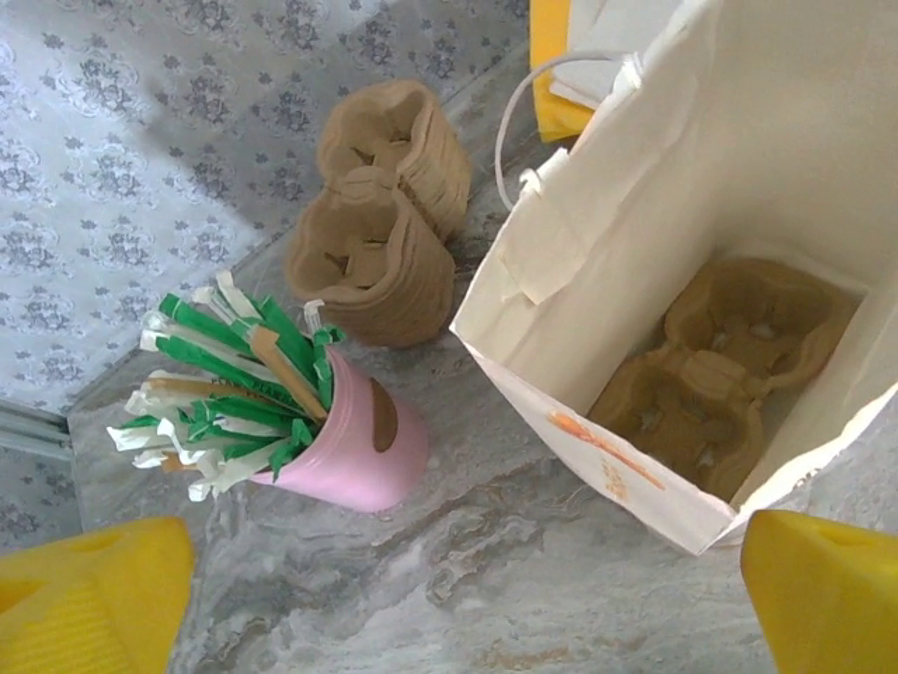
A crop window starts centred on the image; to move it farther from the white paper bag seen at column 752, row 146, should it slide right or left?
left
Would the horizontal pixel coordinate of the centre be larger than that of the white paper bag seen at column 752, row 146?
no
